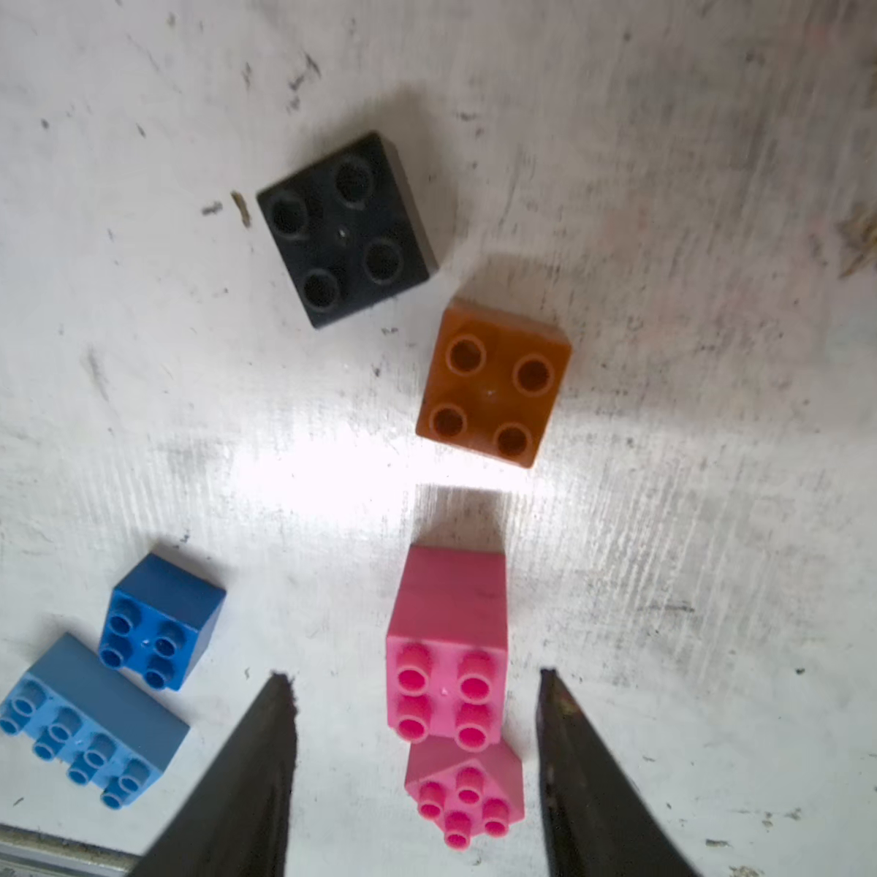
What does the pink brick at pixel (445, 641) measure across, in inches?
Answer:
1.2 inches.
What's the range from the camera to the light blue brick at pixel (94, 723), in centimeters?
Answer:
18.8 centimeters.
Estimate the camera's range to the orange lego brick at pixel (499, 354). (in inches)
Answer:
4.7 inches.
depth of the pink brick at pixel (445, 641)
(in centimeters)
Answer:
12.6 centimeters.
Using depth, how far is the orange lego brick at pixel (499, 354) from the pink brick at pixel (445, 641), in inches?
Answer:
2.7 inches.
